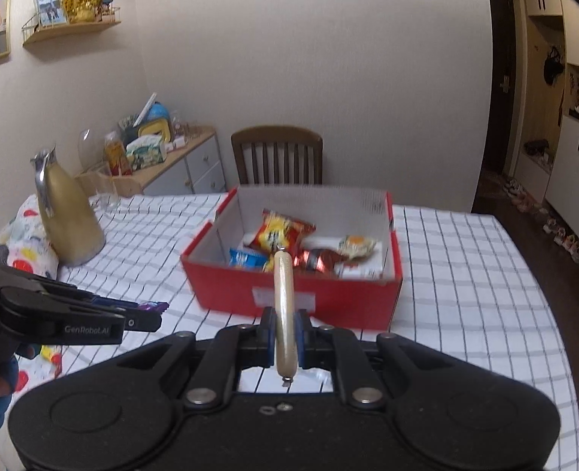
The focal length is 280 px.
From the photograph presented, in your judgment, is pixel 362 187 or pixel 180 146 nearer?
pixel 180 146

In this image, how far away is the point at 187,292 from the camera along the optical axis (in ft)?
1.462

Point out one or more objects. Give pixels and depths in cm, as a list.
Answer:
- gold jug (66, 218): 48.3 cm
- red cardboard box (231, 290): 36.0 cm
- tan sausage stick (283, 294): 13.2 cm
- sideboard (170, 164): 94.2 cm
- wooden chair (278, 155): 127.7 cm

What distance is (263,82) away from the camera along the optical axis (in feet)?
3.597

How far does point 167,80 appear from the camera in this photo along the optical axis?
1.134 m

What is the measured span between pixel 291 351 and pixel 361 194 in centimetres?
38.9

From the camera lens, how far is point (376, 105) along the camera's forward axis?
1.066 meters

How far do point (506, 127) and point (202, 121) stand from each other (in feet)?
9.555

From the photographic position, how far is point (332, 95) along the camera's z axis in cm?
108.0

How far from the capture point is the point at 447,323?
0.348 meters

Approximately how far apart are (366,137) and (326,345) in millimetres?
1209

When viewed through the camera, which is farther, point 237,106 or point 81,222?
point 237,106

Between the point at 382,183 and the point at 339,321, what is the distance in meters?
1.054

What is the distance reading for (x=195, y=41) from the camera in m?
1.009

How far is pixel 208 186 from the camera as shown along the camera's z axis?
124.4 centimetres

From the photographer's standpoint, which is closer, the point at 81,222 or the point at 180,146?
the point at 81,222

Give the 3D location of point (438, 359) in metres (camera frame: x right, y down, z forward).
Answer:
(0.044, 0.036, 0.069)

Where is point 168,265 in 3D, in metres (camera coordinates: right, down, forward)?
(-0.233, 0.057, 0.505)
